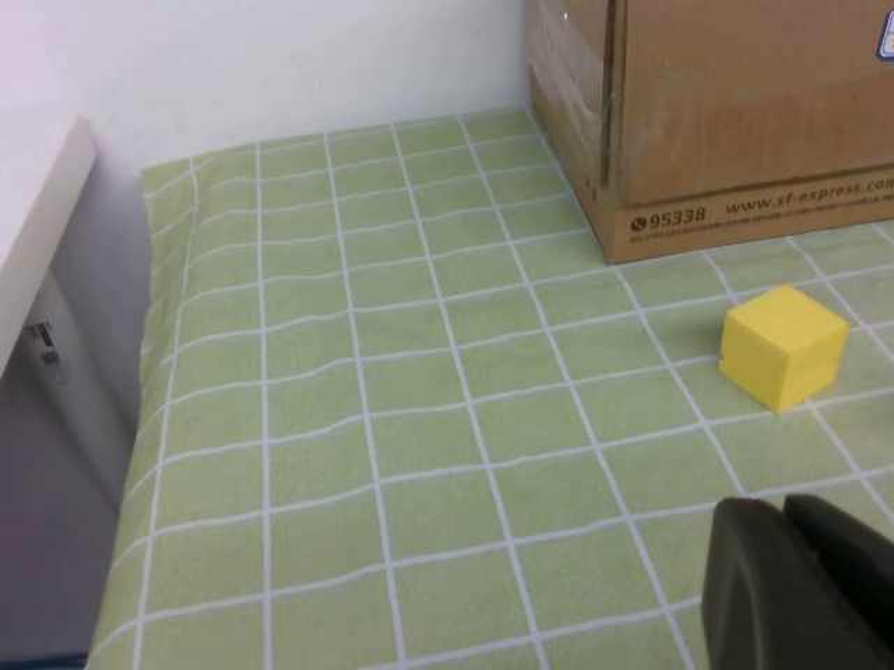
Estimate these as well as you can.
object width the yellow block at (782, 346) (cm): 6
